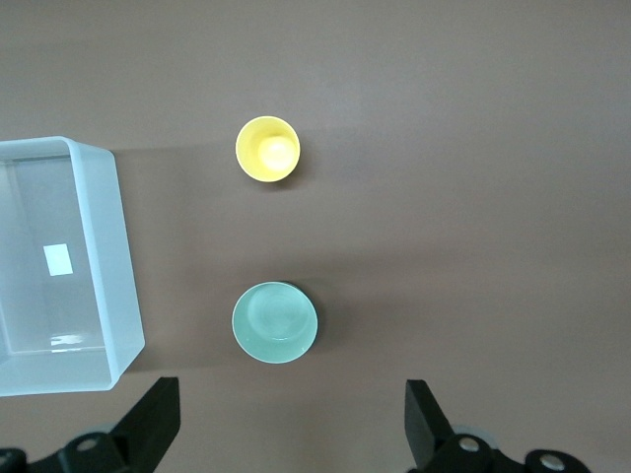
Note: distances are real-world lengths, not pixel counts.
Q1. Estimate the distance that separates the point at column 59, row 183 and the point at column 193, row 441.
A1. I get 461 mm.

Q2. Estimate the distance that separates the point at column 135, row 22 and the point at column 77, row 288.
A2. I get 395 mm.

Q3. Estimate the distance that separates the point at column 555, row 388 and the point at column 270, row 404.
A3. I get 452 mm.

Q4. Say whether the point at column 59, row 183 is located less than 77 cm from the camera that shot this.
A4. Yes

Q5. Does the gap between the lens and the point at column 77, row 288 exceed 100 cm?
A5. No

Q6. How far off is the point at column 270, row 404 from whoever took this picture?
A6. About 617 mm from the camera.

